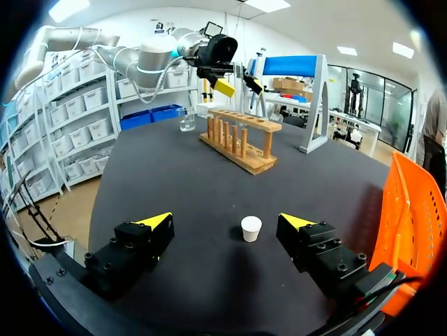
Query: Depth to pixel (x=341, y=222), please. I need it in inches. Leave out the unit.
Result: 5.8
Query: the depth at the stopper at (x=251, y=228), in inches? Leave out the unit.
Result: 5.4
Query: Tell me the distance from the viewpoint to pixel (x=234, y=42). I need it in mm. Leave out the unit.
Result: 253
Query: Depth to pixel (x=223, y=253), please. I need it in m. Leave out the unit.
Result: 0.138
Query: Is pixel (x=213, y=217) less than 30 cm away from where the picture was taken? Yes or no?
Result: yes
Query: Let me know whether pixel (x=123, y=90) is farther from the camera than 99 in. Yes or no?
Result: no
